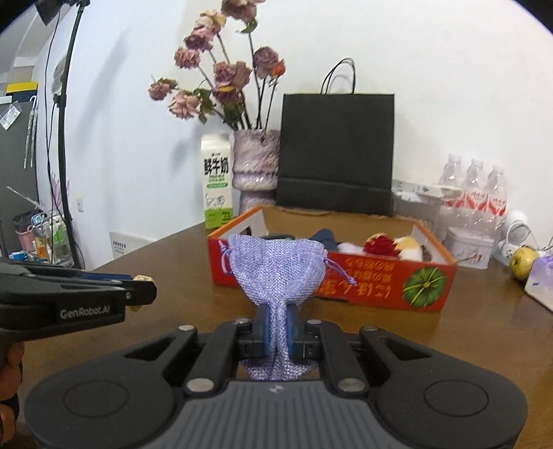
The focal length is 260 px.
what is distance of the lilac drawstring pouch at pixel <277, 271> to the camera
(A) 0.174 m
(B) 0.323 m
(A)
Range to the surface at <196, 85>?
(A) 0.170 m
(B) 0.685 m
(C) 0.270 m
(D) 0.430 m
(B)
Quick one: depth of the surface at <388, 50>?
(A) 0.078 m
(B) 0.140 m
(C) 0.448 m
(D) 0.250 m
(C)
Please give distance of the lilac drawstring pouch at pixel <277, 271> from the surface at <228, 373>.
(A) 0.210 m
(B) 0.031 m
(C) 0.058 m
(D) 0.111 m
(D)
Assess if the surface at <228, 373> is at a larger distance from the camera than the surface at <354, 139>.
(A) No
(B) Yes
(A)
Determine whether the surface at <278, 301> is located at a distance greater than 0.066 m from the camera.
(A) Yes
(B) No
(A)
Checking: how far is the surface at <437, 271> from my camera right now?
(A) 0.265 m
(B) 0.376 m
(C) 0.187 m
(D) 0.534 m
(A)
